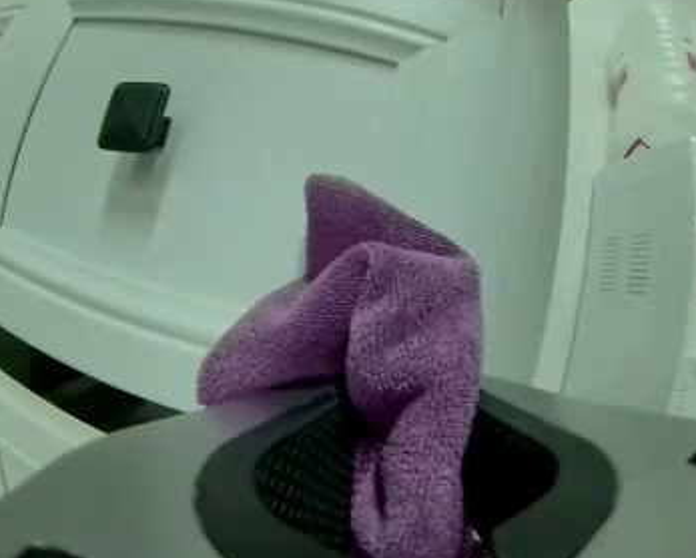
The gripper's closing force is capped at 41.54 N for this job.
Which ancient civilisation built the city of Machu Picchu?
The Inca
How far does the spot at (239,65) lie from the point of view of this shot? Give it in cm. Round it.
Somewhere near 12 cm.
Please identify which of the white appliance seen at (672,255) and the spot at (345,267) is nearest the camera.
That's the spot at (345,267).
Which of the spot at (614,259) and the spot at (141,77) is at the greater distance from the camera?
The spot at (614,259) is further away.
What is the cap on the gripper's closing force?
The closing force is capped at 41.54 N.
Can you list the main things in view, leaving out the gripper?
Purple cloth, white panelled front, black knob, vented white box
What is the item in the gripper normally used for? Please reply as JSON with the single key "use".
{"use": "wiping and drying"}
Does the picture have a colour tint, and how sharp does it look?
The picture has a greenish tint and looks a little soft.
